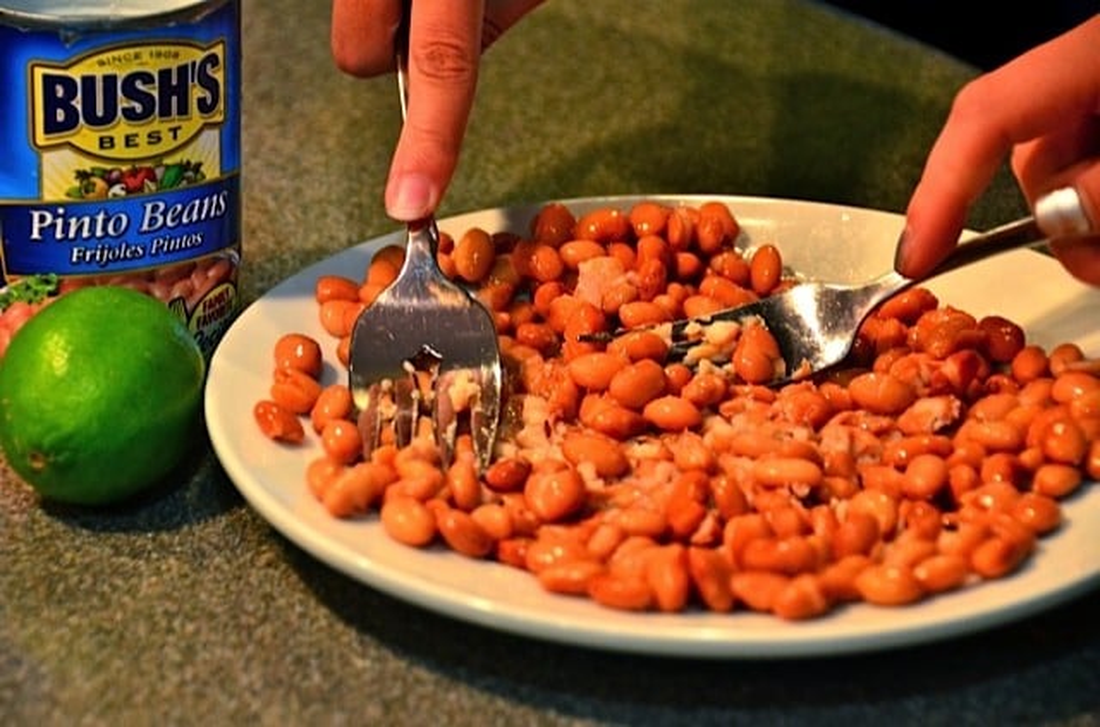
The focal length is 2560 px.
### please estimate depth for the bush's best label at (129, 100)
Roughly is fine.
75 centimeters, roughly.

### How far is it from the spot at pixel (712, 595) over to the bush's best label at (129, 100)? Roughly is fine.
I get 23 centimeters.

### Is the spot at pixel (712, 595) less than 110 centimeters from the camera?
Yes

